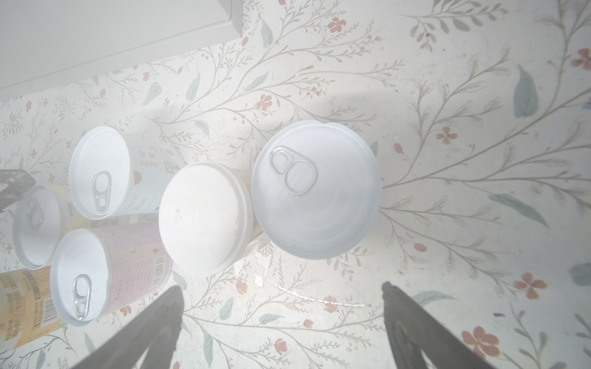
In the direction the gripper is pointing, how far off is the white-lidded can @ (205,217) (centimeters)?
4.0cm
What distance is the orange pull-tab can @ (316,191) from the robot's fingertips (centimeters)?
5.4cm
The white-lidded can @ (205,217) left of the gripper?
Yes
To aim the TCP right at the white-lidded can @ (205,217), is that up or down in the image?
Up
